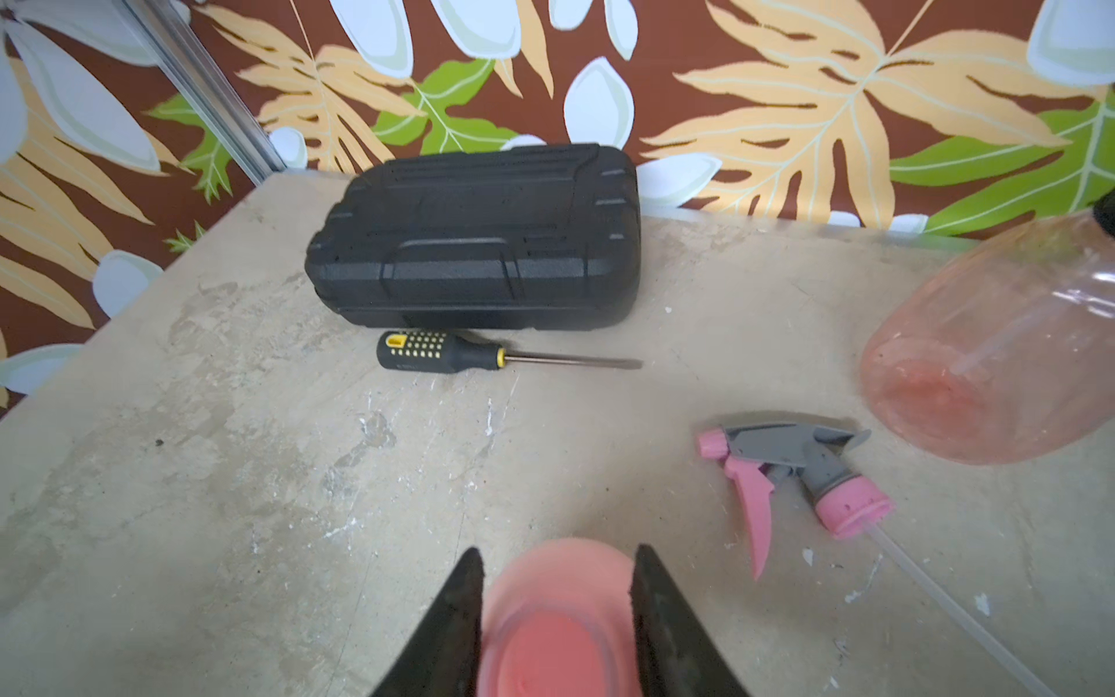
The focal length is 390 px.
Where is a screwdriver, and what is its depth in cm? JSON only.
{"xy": [416, 349], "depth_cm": 27.8}
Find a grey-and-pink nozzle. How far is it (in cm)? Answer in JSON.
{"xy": [764, 453], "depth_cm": 21.6}
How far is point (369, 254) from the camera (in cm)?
27.6
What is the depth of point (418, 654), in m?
0.064
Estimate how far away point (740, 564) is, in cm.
20.3
